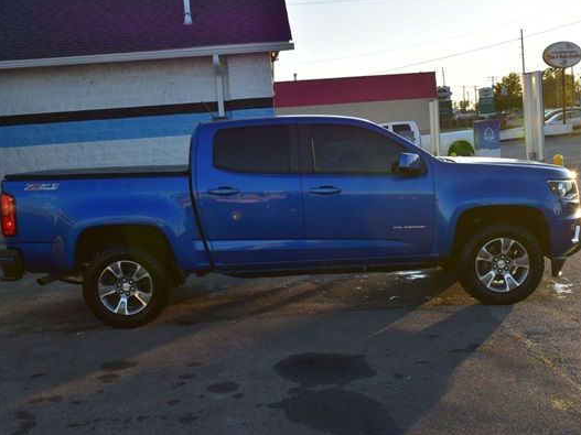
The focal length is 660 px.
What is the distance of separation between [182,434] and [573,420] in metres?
2.36

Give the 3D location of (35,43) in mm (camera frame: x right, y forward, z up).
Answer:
(-5326, 13847, 3645)

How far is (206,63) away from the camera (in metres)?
13.5

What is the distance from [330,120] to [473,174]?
1.49 m

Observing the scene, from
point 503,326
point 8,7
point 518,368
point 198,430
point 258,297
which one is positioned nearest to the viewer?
point 198,430

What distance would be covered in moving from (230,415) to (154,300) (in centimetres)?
240

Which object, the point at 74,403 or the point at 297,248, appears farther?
the point at 297,248

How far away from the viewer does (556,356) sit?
5080 mm

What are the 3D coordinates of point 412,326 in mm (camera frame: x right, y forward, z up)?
(1113, 6053, -992)

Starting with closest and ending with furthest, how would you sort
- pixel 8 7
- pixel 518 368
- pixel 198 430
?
pixel 198 430
pixel 518 368
pixel 8 7

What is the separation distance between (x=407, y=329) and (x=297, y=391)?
5.46ft

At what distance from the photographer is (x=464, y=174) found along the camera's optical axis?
6403mm

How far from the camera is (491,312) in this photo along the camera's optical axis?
6366 millimetres

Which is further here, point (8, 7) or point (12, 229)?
point (8, 7)

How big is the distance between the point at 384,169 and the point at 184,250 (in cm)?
208

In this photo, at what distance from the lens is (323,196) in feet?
20.7

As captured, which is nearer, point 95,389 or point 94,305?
point 95,389

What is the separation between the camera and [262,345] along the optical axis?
575 cm

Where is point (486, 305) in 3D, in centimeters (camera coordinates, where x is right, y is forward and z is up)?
(195, 660, -88)

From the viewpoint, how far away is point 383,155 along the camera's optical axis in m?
6.47

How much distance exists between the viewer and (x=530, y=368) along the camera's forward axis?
15.9ft

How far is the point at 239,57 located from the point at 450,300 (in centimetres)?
810

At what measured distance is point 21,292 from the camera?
8505 millimetres
